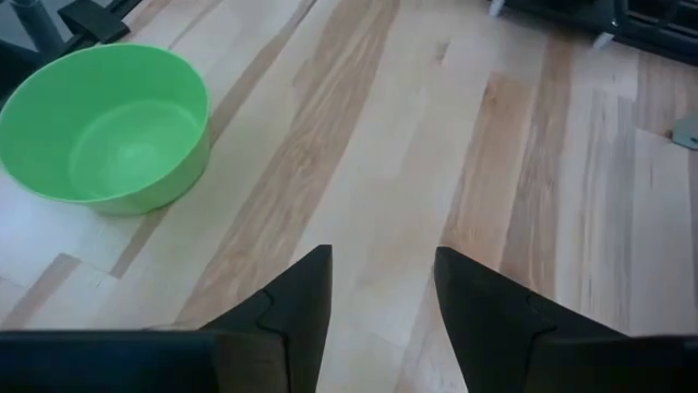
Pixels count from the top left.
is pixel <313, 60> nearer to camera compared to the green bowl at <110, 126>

no

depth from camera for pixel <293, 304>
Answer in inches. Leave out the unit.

2.7

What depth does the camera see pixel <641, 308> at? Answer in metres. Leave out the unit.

0.232

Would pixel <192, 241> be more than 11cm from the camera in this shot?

yes

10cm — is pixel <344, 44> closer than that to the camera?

no

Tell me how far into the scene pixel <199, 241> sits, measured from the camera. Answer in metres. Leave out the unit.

0.228

